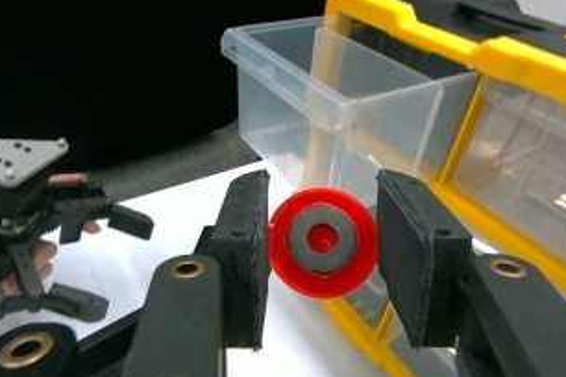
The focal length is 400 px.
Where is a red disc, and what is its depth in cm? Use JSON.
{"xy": [319, 285], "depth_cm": 10.7}
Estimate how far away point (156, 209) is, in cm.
53.9
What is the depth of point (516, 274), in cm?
6.7
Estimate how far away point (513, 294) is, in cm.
6.1
